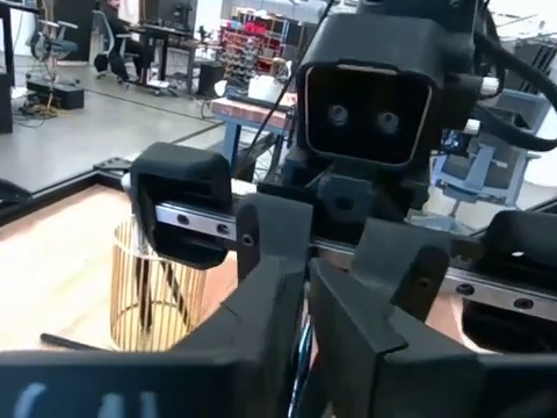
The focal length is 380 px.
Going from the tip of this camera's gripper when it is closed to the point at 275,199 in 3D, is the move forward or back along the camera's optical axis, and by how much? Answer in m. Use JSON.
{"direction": "forward", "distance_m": 0.030}

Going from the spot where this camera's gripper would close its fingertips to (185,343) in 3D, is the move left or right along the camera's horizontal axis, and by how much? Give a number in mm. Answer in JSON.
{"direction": "left", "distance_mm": 21}

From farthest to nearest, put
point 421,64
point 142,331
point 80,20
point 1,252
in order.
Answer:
point 80,20, point 1,252, point 142,331, point 421,64

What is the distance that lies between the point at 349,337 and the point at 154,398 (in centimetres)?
4.6

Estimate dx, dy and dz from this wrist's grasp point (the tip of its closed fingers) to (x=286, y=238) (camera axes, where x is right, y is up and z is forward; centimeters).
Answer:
(-0.4, 0.9, 2.6)

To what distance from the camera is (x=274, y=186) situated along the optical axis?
156mm

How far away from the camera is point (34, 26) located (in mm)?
3686

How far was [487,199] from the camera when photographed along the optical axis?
2.520 m

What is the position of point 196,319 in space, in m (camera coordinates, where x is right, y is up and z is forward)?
(-0.073, -0.099, 0.332)

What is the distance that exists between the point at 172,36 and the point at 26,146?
2.564m

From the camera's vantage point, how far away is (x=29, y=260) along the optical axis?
38.8 cm

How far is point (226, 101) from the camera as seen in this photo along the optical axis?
1597mm

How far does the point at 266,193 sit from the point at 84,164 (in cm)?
297.2

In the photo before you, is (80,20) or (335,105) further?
(80,20)

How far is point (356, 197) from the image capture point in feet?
0.476

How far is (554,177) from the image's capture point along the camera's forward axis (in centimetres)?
390.4

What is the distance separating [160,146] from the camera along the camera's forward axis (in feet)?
0.550

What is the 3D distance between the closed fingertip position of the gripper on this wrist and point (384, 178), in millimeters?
61

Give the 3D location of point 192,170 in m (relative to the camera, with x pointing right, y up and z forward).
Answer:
(-0.036, 0.016, 0.156)

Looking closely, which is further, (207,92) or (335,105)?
(207,92)

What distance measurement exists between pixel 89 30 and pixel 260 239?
5.246 metres

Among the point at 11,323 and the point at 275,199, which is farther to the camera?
the point at 11,323

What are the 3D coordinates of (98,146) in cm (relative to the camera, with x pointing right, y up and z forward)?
(-153.1, 52.6, 313.2)

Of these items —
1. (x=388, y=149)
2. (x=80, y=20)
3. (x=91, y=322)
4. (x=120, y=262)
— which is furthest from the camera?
(x=80, y=20)

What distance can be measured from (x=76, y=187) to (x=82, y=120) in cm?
372.1

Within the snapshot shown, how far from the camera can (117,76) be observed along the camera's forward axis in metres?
4.819

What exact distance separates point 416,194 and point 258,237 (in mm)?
65
